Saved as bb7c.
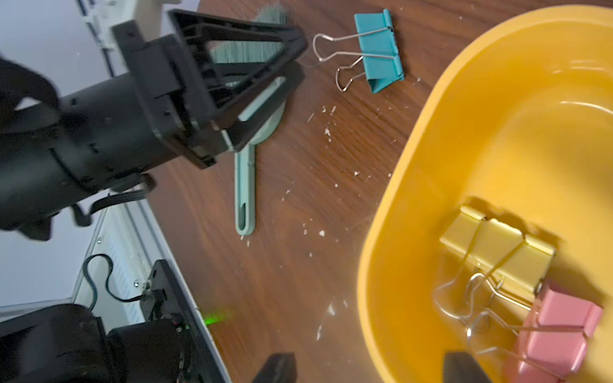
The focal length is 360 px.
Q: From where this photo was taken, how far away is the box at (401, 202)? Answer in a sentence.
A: The camera is 174 millimeters from the box at (401, 202).
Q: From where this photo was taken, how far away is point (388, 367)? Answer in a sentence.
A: I'd estimate 163 millimeters.
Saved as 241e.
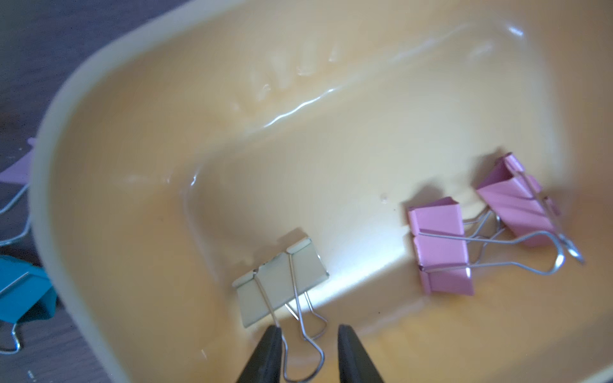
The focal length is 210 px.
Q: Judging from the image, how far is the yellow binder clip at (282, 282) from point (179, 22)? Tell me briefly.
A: Around 112 millimeters.
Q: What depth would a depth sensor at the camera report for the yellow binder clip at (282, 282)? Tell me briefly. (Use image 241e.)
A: Estimated at 125 millimeters.
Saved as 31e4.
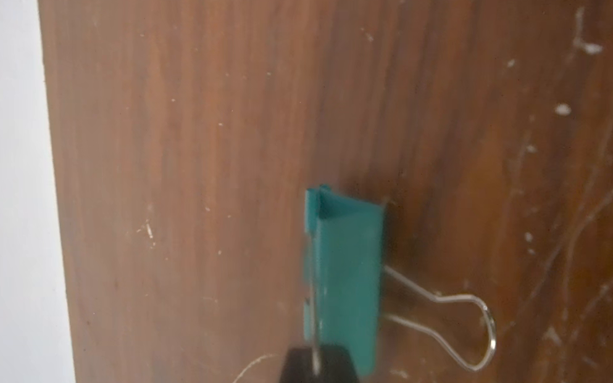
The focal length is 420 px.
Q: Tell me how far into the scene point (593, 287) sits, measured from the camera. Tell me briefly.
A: Maybe 98 millimeters.
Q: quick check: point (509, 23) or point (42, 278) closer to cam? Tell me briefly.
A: Point (509, 23).
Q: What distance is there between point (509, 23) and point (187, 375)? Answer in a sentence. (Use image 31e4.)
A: That's roughly 244 millimeters.
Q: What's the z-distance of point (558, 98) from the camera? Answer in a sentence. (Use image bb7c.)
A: I'd estimate 167 millimeters.
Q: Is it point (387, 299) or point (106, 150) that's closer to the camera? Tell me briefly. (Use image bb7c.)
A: Point (387, 299), it seems.
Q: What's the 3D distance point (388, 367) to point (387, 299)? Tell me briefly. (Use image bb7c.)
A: Approximately 31 millimeters.
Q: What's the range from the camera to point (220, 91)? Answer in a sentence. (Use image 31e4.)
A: It's 178 millimeters away.
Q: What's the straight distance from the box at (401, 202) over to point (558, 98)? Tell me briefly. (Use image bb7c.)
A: ~94 millimeters
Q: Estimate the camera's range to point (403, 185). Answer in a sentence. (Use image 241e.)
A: It's 135 millimeters away.
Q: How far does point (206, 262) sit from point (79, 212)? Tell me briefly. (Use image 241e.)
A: Best guess: 66 millimeters.
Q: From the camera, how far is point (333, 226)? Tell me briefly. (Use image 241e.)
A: Estimated at 134 millimeters.
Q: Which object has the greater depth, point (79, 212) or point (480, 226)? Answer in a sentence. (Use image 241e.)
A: That would be point (480, 226).
